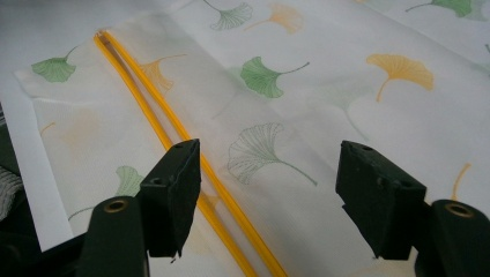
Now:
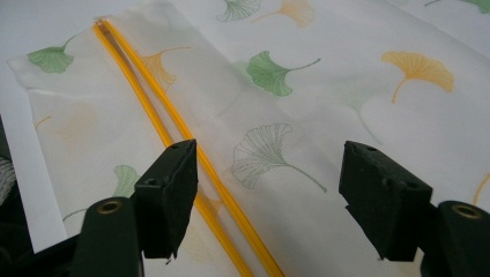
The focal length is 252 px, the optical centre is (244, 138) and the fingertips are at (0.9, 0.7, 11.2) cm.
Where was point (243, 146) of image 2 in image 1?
[238, 145]
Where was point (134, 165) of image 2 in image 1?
[135, 166]
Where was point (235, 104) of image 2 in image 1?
[229, 106]
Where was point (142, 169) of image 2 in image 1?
[144, 169]
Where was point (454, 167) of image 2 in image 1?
[436, 160]
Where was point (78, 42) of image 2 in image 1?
[79, 52]
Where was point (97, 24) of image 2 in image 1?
[98, 36]
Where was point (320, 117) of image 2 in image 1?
[310, 116]
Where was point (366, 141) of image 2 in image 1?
[354, 138]
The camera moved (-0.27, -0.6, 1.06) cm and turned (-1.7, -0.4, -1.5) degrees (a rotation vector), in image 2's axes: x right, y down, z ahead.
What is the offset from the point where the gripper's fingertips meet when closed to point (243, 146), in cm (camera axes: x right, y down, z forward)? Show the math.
Match in image 1: (238, 145)
Lens distortion: small
With the camera's turn undone = (238, 145) rotated by (1.7, 0.4, 1.5) degrees = (240, 137)
Shift in y = 137 - 146 = -9 px, too small to triangulate
Depth by eye: about 17.3 cm
Right of the camera = (x - centre x) * depth / focal length = (243 - 244) * 17.3 / 252 = -0.1 cm
Down from the camera = (y - centre y) * depth / focal length = (146 - 138) * 17.3 / 252 = 0.5 cm
From the fingertips = (right, down, depth) - fingertips = (-0.1, 0.5, 17.3) - (0.9, 0.7, 11.2) = (-1.0, -0.2, 6.1) cm
Between the fingers? no
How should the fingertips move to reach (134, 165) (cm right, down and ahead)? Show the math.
Match in image 1: (135, 166)
Lens distortion: small
With the camera's turn undone = (135, 166) rotated by (1.7, 0.4, 1.5) degrees = (137, 156)
Shift in y = 156 - 165 = -9 px, too small to triangulate
Depth by eye: about 17.3 cm
Right of the camera = (x - centre x) * depth / focal length = (134 - 244) * 17.3 / 252 = -7.6 cm
Down from the camera = (y - centre y) * depth / focal length = (165 - 138) * 17.3 / 252 = 1.9 cm
From the fingertips = (right, down, depth) - fingertips = (-7.6, 1.9, 17.3) - (0.9, 0.7, 11.2) = (-8.5, 1.2, 6.1) cm
Between the fingers? no
